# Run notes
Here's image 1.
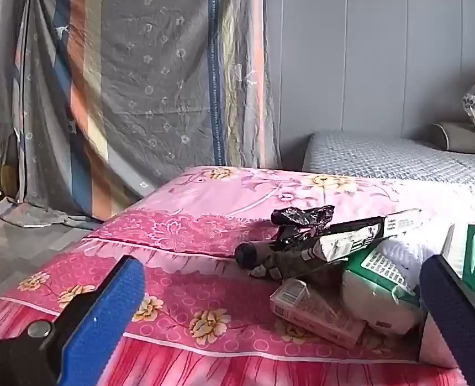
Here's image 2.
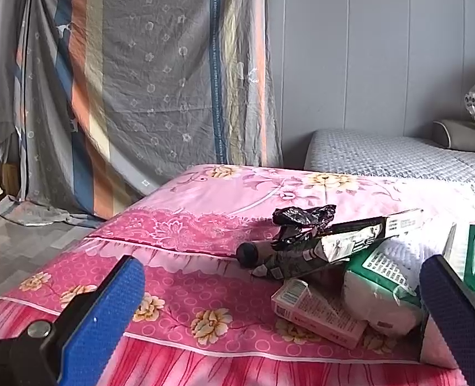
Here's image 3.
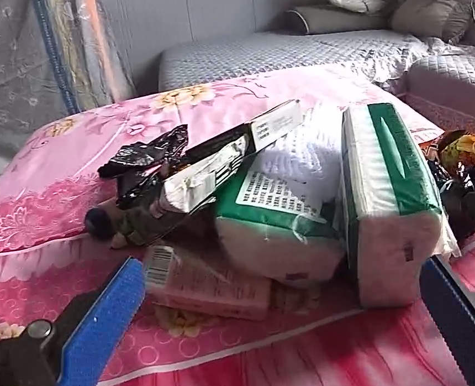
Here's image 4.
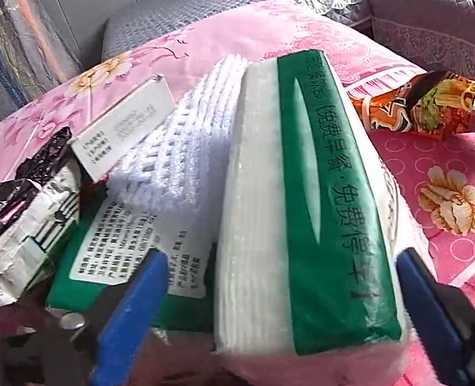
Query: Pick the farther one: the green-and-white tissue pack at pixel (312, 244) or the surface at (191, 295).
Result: surface at (191, 295)
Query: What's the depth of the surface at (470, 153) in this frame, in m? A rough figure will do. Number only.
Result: 0.2
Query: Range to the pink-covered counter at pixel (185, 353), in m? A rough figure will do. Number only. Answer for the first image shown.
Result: 0.3
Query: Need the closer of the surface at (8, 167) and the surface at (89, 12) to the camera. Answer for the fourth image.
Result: surface at (8, 167)
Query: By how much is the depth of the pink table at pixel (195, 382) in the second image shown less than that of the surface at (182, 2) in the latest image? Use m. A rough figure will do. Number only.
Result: 1.0
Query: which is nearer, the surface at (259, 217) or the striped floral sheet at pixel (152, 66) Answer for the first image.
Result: surface at (259, 217)
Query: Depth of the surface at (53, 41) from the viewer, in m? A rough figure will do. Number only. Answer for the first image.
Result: 1.7
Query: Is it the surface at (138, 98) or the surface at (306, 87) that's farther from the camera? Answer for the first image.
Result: surface at (306, 87)
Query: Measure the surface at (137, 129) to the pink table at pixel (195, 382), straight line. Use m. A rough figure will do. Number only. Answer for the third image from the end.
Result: 1.6
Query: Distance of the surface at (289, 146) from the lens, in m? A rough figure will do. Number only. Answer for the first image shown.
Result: 2.1
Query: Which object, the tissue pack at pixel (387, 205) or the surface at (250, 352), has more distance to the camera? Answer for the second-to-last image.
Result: surface at (250, 352)
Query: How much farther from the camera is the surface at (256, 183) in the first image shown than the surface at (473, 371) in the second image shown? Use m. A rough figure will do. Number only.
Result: 0.7
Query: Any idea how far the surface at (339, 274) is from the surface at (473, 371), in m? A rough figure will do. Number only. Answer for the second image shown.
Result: 0.3
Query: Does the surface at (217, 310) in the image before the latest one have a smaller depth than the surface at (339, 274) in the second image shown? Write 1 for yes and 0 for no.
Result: 1
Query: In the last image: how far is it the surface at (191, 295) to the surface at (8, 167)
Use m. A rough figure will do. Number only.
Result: 0.4
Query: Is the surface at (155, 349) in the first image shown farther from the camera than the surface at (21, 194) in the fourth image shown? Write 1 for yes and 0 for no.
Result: 1
